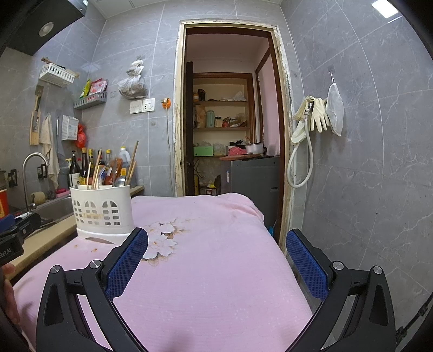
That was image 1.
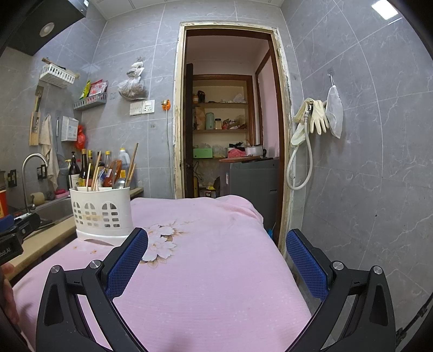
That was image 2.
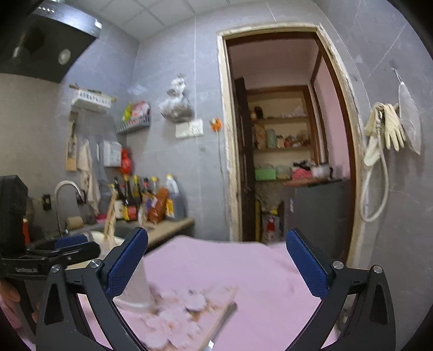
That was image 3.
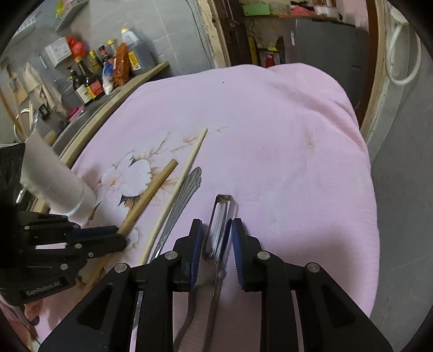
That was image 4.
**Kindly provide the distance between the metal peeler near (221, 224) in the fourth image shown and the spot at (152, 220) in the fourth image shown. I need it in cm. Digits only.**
6.8

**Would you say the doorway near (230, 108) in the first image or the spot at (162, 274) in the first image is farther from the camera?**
doorway near (230, 108) in the first image

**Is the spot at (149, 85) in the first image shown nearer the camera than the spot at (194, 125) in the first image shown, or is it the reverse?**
spot at (149, 85) in the first image shown

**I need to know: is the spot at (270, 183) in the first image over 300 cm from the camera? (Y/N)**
N.

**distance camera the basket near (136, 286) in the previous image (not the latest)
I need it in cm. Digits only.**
21.5

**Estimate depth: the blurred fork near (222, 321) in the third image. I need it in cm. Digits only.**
20.1

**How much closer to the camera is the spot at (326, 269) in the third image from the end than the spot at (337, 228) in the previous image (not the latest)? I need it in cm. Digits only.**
89.6

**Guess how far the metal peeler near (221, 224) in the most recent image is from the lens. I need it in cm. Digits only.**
12.0

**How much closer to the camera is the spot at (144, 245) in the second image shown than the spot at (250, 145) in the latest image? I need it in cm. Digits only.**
6.2

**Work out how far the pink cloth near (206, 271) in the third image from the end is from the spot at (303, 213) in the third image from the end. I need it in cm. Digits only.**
99.3

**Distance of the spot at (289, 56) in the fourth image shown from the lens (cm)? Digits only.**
84.7

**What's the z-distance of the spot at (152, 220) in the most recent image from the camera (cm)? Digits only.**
14.5

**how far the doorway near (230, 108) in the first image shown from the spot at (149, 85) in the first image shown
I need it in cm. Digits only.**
153.8

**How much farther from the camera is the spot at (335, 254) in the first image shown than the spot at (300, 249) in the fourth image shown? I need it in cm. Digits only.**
54.4

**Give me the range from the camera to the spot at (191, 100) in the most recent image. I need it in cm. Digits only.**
24.4

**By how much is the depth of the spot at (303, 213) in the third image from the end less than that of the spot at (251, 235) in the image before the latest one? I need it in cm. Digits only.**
53.2

